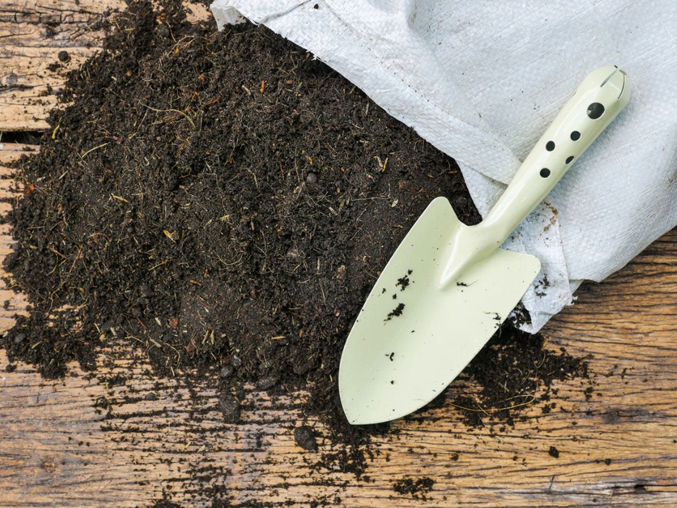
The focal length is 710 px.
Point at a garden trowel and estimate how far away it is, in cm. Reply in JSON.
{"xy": [460, 274], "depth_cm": 42.9}
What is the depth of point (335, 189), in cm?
42.1
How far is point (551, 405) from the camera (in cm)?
45.2
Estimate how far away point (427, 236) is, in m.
0.419
